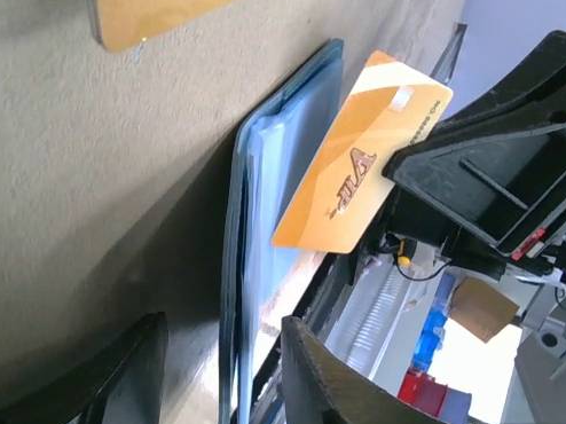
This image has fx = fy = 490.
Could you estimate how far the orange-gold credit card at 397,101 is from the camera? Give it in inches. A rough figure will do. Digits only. 8
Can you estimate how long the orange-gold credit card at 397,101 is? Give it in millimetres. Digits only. 85
